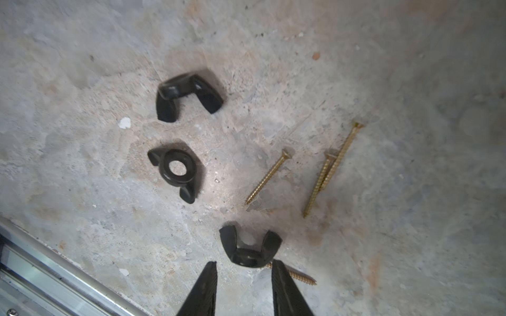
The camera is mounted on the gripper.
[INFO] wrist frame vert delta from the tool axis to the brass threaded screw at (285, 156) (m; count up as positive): +0.049
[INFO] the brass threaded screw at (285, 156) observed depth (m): 0.099
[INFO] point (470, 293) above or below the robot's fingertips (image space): below
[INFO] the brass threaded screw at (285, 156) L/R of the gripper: right
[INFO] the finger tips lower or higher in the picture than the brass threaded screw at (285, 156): lower
